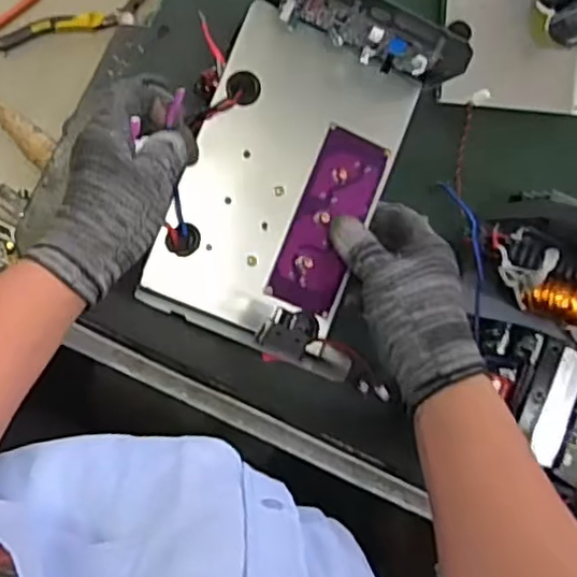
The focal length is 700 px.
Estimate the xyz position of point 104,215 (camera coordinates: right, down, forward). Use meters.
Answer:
(-0.115, -0.046, 0.419)

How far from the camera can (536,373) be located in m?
0.587

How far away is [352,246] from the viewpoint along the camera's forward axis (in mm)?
514

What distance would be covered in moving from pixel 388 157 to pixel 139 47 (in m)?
0.248

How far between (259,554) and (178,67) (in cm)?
44.0

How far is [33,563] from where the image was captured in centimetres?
28.2

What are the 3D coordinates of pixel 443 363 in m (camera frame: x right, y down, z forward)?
(0.095, 0.046, 0.468)

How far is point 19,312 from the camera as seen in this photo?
38.0cm

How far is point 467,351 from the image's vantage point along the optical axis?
18.72 inches

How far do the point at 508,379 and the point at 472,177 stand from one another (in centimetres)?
19.9

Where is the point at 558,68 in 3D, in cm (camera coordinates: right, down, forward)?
(25.6, -21.7, 70.2)

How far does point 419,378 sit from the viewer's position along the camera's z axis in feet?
1.563

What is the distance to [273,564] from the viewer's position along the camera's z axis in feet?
1.053

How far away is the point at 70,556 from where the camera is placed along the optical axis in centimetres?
29.0

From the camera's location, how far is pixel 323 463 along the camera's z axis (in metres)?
0.680

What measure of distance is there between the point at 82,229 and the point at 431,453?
0.862ft
